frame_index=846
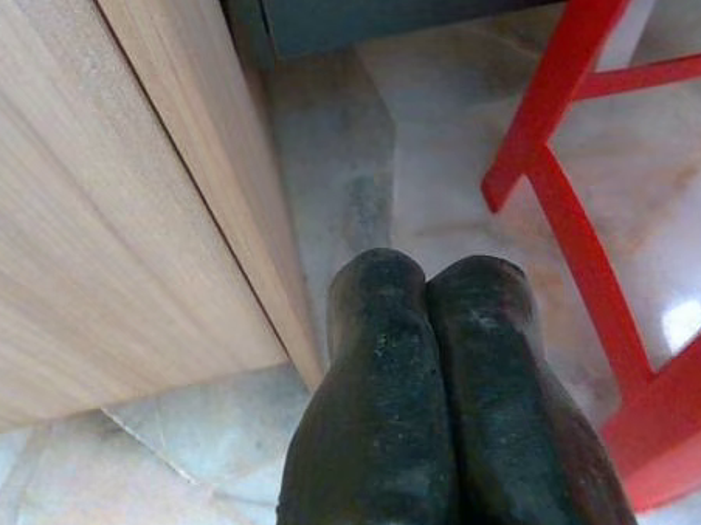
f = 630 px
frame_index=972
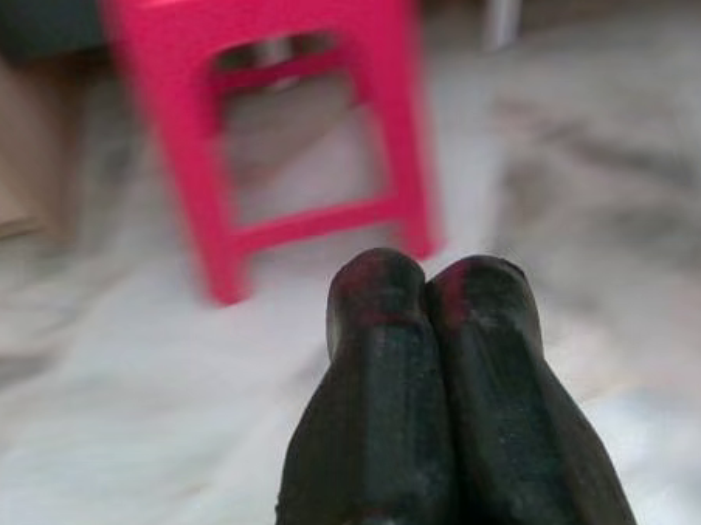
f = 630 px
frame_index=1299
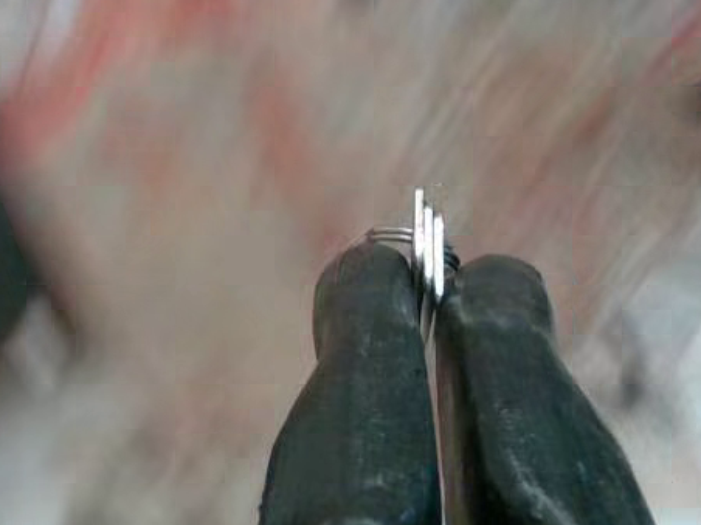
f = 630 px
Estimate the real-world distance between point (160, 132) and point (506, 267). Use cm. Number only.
23.8
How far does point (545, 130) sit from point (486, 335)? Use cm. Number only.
49.7
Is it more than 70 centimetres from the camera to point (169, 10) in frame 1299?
No.
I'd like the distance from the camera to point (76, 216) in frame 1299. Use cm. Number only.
28.7
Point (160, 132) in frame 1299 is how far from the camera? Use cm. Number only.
29.3
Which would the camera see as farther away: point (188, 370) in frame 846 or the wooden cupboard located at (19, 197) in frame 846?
point (188, 370) in frame 846
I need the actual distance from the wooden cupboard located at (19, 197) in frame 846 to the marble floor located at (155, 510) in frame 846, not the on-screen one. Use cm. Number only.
38.9
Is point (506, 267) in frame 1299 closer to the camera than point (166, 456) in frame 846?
Yes.
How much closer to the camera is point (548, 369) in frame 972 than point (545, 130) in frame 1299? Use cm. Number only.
46.1
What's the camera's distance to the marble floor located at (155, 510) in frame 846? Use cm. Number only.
54.4
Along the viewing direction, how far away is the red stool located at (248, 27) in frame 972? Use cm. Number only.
58.1
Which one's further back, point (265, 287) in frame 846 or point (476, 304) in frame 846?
point (265, 287) in frame 846
